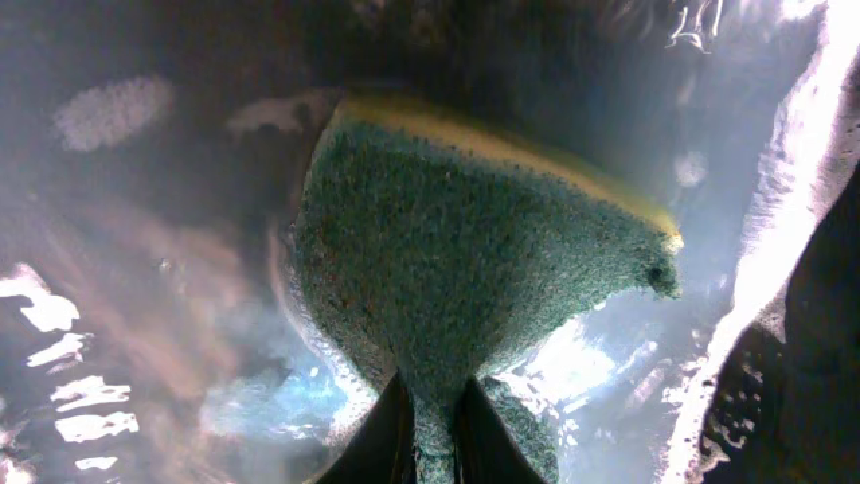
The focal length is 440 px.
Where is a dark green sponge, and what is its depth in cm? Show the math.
Pixel: (470, 239)
Opposite edges: (336, 341), (560, 154)
Size in pixels = sqrt((560 - 336)^2 + (341 - 154)^2) = 292 px
Physical size: about 6.0 cm
Distance from the camera = focal length * physical size / size in pixels = 440 * 6.0 / 292 = 9.0 cm
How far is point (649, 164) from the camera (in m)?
0.088
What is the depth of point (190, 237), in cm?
8.4
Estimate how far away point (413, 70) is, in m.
0.076
